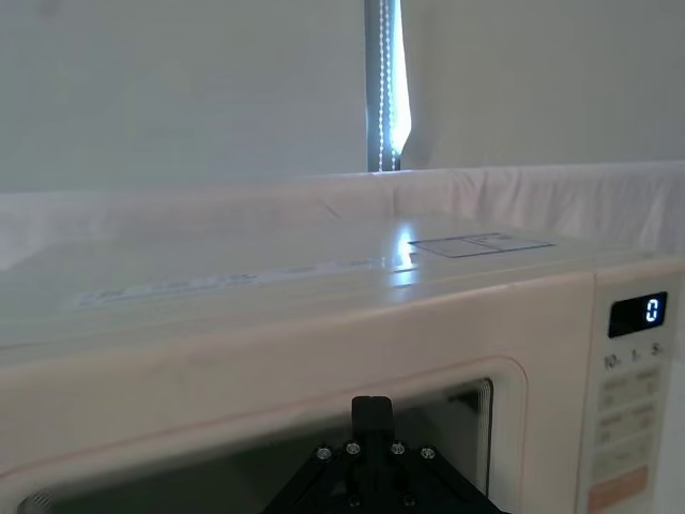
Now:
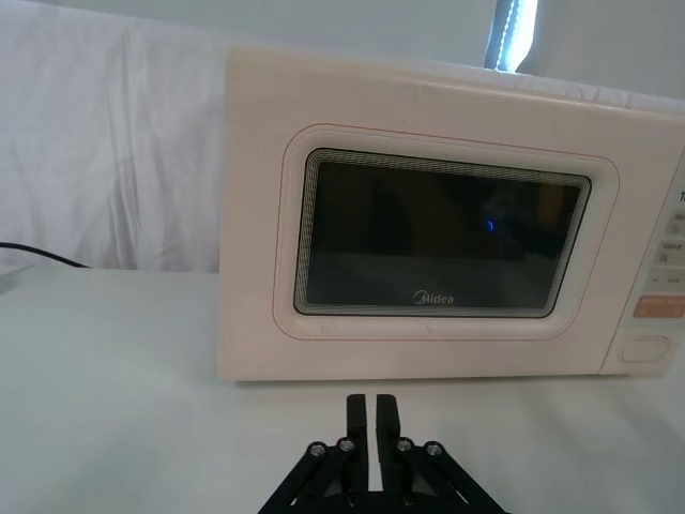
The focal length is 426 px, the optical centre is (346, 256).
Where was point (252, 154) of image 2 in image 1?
out of view
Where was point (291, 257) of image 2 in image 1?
out of view
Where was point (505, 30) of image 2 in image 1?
[381, 115]
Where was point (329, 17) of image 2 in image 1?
[182, 134]
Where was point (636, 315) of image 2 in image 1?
[591, 509]
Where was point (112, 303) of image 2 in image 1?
out of view
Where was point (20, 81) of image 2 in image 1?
out of view
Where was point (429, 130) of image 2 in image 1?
[217, 414]
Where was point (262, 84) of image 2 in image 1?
out of view
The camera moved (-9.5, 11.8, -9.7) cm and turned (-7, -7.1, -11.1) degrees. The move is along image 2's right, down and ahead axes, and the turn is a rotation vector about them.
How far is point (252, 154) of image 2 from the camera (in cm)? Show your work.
In image 1: out of view, so can't triangulate
Depth by eye ≈ 26.4 cm
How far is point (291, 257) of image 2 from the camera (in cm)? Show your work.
In image 1: out of view, so can't triangulate
Depth by eye ≈ 30.0 cm
